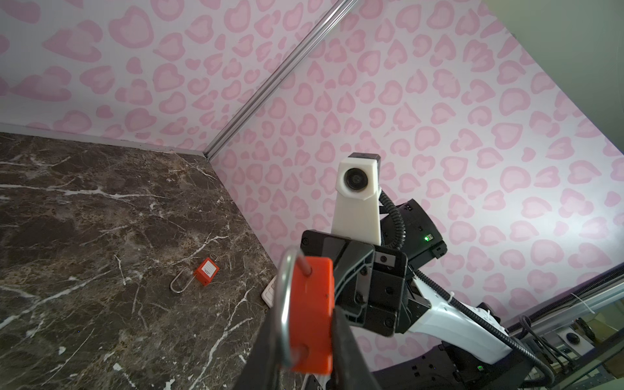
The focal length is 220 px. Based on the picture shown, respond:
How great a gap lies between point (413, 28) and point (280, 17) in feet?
1.291

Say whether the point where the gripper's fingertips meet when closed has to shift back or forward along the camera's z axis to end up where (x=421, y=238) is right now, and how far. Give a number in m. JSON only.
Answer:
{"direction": "forward", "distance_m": 0.157}

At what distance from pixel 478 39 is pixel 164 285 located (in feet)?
3.177

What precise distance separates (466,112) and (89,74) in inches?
35.69

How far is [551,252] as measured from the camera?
59.5cm

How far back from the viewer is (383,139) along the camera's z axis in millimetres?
701

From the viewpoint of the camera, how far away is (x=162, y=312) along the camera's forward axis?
0.390 metres

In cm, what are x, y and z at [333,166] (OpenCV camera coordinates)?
(10.2, -9.1, 75.2)

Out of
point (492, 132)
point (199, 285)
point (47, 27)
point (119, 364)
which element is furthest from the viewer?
point (492, 132)

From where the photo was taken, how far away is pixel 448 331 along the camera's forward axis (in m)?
0.290

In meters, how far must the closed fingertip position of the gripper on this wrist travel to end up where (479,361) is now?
0.386

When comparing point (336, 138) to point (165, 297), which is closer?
point (165, 297)

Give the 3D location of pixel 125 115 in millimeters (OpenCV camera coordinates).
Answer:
(-426, -179, 524)

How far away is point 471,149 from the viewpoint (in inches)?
25.10

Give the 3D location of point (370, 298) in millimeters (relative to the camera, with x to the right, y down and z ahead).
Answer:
(61, 88, 198)

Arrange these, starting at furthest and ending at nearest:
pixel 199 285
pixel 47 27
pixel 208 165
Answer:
pixel 208 165
pixel 199 285
pixel 47 27

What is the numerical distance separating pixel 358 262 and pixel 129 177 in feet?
1.828

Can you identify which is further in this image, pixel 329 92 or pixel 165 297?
pixel 329 92

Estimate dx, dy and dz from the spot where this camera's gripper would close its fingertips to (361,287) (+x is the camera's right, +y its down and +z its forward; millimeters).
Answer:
(50, 23, 93)

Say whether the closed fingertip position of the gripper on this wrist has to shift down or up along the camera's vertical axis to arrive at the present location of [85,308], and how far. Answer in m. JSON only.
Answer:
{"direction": "down", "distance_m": 0.103}

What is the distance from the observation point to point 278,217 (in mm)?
824

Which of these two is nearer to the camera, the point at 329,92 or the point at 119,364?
the point at 119,364

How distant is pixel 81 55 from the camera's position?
0.382 metres

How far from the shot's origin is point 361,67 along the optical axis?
697mm

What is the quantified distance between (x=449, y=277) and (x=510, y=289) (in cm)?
15.0

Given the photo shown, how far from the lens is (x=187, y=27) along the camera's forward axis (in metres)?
0.461

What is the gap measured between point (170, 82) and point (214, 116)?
0.200 meters
